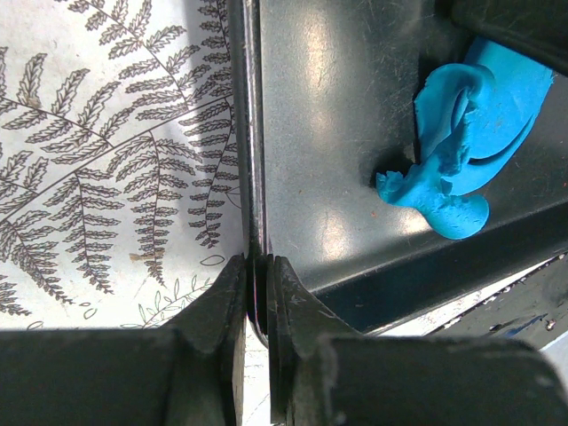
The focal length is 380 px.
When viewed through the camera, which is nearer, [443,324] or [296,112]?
[296,112]

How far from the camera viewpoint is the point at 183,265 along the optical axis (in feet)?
0.454

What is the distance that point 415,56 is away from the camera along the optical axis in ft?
0.472

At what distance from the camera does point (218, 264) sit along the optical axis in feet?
0.479

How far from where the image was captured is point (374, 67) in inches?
5.41

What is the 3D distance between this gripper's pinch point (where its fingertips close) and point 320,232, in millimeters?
30

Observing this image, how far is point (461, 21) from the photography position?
0.453 ft

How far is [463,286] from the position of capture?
0.639 ft

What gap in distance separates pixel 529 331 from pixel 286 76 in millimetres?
328

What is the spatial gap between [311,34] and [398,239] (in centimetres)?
10.9

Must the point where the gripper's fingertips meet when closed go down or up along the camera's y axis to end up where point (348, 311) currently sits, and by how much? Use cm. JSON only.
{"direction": "down", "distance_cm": 2.4}

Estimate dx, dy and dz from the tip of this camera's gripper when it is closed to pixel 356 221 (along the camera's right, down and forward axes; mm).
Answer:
(40, -17, 21)

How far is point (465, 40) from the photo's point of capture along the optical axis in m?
0.152

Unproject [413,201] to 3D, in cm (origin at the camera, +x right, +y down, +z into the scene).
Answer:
(5.3, -0.5, 16.1)

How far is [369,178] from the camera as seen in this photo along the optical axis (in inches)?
6.37

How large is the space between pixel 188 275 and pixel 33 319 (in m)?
0.052

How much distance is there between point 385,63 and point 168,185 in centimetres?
8.8

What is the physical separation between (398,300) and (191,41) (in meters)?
0.143

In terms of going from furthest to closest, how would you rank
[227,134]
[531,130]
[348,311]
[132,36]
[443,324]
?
[443,324] → [531,130] → [348,311] → [227,134] → [132,36]

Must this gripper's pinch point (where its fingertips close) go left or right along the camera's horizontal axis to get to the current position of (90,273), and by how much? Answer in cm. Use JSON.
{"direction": "left", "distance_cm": 5.5}

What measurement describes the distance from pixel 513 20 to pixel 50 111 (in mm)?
147

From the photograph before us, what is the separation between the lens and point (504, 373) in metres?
0.032

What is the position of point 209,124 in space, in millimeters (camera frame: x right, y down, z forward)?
(-23, -28, 119)

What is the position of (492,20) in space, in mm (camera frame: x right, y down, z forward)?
(71, -66, 133)

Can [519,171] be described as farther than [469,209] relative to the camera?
Yes

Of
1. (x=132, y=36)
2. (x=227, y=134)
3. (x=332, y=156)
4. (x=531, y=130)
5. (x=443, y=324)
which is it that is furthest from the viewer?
(x=443, y=324)

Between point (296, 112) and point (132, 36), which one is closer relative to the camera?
point (132, 36)
